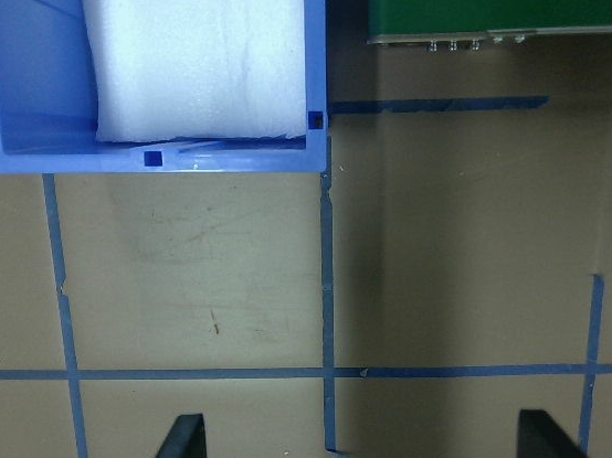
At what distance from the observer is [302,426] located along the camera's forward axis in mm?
480

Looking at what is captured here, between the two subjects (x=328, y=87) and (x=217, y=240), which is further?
(x=217, y=240)

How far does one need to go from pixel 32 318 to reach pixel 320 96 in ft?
1.149

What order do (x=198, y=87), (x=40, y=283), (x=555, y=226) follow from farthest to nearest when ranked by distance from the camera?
1. (x=40, y=283)
2. (x=555, y=226)
3. (x=198, y=87)

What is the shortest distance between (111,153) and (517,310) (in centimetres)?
35.5

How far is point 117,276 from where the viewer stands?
458 millimetres

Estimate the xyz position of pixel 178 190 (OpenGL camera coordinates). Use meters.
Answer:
(-0.109, 0.033, -0.440)

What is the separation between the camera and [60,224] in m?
0.451

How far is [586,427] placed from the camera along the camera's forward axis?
0.468 metres

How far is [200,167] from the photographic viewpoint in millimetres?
294

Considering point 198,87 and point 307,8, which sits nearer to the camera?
point 307,8

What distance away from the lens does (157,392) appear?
0.479m

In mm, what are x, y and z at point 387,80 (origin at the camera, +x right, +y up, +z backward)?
(66, 121, -414)

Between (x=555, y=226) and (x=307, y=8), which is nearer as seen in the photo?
(x=307, y=8)

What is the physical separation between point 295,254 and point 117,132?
0.174 meters

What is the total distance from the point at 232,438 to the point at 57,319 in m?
0.196

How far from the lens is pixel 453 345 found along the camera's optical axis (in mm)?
457

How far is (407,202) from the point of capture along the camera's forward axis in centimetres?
43.3

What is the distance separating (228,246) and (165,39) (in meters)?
0.173

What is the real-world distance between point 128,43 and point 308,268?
0.754 feet

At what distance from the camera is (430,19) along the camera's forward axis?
1.118ft

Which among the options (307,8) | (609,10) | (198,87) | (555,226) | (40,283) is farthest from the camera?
(40,283)

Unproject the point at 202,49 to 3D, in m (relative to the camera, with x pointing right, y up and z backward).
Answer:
(-0.079, 0.137, -0.394)
